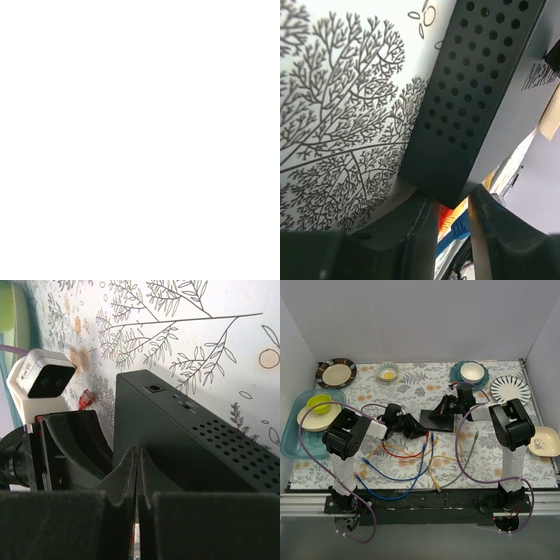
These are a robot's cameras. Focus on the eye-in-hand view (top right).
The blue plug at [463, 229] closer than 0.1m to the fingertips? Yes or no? yes
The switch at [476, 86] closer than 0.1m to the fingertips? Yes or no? yes
